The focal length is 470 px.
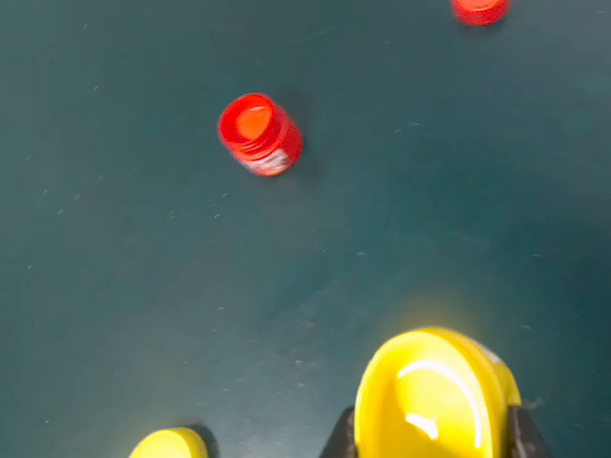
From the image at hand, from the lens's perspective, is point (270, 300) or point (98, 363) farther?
point (98, 363)

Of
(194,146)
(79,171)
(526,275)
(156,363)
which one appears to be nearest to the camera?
(526,275)

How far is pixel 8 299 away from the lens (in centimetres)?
32.5

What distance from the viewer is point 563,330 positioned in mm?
192

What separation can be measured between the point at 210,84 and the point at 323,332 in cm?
17.9

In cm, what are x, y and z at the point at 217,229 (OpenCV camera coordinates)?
(-4.5, -0.2, 28.5)

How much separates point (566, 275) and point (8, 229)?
0.331 meters

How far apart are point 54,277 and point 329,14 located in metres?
0.221

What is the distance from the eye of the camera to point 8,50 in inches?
16.75

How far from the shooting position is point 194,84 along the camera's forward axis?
0.334 meters

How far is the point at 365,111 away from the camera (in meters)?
0.273

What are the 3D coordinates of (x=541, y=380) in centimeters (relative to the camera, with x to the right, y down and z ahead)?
(10.0, 6.1, 19.0)

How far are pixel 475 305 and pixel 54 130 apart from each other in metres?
0.305

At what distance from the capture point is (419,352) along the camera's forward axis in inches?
3.49

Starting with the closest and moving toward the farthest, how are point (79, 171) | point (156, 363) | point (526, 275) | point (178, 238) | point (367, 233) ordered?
point (526, 275)
point (367, 233)
point (156, 363)
point (178, 238)
point (79, 171)

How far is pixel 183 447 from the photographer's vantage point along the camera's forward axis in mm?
237

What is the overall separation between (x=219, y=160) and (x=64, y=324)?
11.4cm

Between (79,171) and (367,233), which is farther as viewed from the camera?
(79,171)

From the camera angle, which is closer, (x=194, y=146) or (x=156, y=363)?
(x=156, y=363)

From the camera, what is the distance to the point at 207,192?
0.297 m

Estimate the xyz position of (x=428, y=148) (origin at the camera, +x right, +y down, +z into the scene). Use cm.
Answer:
(6.8, -4.2, 24.8)

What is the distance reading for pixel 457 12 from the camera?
0.883ft

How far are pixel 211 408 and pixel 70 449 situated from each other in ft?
0.239
